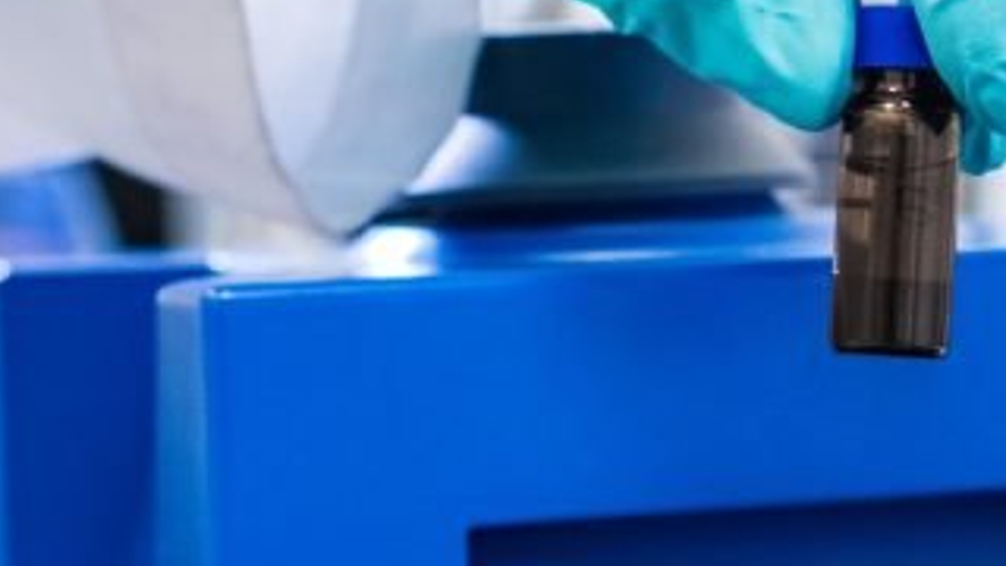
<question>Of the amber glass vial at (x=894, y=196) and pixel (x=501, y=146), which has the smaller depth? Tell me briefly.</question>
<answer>It's the amber glass vial at (x=894, y=196).</answer>
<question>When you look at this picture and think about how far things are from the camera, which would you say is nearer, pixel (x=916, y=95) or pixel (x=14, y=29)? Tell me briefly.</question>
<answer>Closer: pixel (x=916, y=95)</answer>
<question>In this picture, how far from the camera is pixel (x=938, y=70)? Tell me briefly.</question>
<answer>42.0cm.</answer>
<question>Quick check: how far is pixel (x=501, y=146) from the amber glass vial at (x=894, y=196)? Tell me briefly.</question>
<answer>Around 9.5cm, point to point.</answer>
